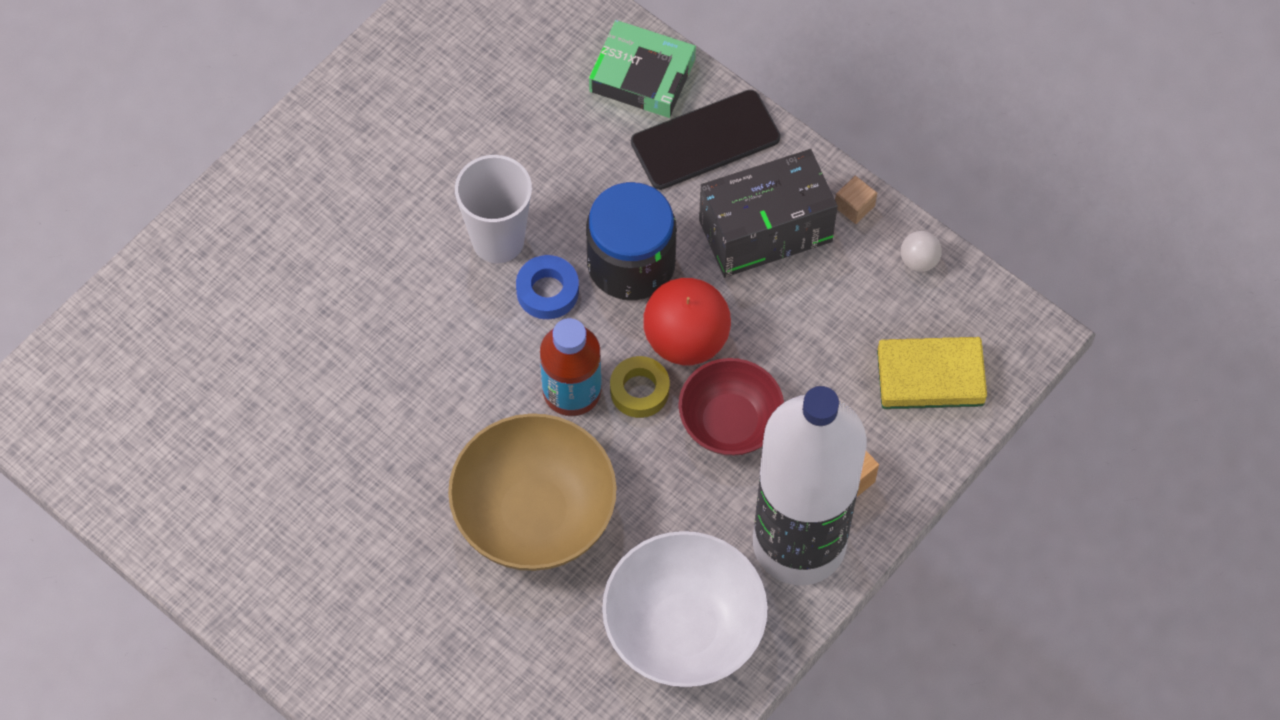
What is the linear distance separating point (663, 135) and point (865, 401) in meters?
0.349

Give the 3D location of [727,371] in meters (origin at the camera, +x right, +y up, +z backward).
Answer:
(0.084, -0.011, -2.525)

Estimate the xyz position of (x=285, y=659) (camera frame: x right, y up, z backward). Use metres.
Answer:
(-0.325, -0.275, -2.418)

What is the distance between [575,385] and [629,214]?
177mm

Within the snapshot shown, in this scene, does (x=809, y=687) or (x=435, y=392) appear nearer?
(x=435, y=392)

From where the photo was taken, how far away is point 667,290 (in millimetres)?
2505

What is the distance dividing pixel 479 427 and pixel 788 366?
0.304 m

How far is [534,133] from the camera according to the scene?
104.78 inches

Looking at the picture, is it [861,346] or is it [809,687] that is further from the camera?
[809,687]

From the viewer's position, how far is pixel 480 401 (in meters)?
2.532

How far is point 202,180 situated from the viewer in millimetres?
2637

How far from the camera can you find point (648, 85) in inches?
104.47

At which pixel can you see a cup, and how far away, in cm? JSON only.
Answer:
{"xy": [494, 206], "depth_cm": 259.7}

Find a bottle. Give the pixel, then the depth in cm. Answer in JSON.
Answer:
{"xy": [808, 487], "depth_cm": 224.3}

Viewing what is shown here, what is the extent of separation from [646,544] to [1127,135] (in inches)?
48.57

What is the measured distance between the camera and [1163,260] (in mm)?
3303

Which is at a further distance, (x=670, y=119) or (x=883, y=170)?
(x=883, y=170)

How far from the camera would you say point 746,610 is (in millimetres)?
2417

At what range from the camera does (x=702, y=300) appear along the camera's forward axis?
2.495 metres
